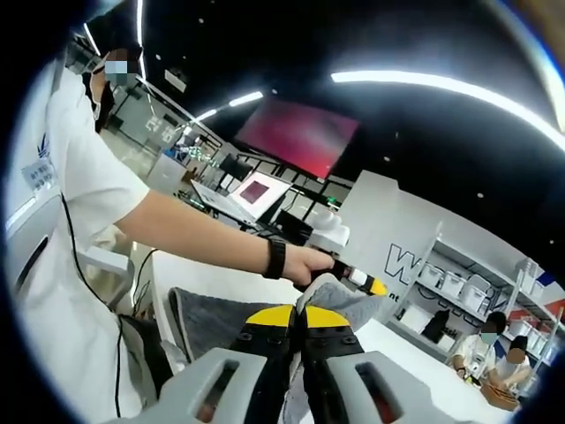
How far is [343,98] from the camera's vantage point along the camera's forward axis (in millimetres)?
2158

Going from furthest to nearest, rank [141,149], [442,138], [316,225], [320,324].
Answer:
1. [141,149]
2. [442,138]
3. [316,225]
4. [320,324]

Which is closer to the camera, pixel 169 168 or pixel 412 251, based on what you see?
pixel 412 251

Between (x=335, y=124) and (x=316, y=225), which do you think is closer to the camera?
(x=316, y=225)

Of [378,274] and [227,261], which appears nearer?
[227,261]

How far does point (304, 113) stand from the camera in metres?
0.826

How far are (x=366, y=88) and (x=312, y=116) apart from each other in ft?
5.563

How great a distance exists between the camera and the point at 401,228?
2.599m

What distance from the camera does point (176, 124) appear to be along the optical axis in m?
4.537

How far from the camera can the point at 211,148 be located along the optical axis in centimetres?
535.8

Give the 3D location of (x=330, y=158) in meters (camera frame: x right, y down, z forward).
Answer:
(0.152, -0.253, 0.724)

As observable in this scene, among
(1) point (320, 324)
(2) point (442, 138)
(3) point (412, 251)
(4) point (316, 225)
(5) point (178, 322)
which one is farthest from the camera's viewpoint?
(3) point (412, 251)

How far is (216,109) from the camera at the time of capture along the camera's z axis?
4113 mm

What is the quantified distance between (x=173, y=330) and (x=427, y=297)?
2.911 meters

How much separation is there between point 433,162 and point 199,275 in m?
2.997

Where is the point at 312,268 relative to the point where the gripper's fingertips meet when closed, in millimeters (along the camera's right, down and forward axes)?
(20, 24, 169)

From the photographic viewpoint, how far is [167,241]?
0.210 meters

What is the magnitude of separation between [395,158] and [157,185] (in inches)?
168.56

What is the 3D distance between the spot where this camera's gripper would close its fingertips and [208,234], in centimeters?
17.2

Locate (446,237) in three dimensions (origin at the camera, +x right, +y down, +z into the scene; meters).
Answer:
(2.333, 0.259, 2.130)

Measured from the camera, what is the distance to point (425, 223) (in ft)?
7.890

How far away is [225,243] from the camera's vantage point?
0.247 metres

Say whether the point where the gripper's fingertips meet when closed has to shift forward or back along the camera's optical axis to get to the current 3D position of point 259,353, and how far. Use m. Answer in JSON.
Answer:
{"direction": "back", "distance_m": 0.067}

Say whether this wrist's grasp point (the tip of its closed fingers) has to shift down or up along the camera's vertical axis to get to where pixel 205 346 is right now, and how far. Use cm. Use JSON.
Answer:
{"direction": "down", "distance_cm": 11.1}

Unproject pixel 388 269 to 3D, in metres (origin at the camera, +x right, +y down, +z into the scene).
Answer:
(1.443, 0.752, 2.491)

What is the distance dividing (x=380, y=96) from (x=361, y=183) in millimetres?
1586

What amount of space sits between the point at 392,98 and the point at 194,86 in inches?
184.98
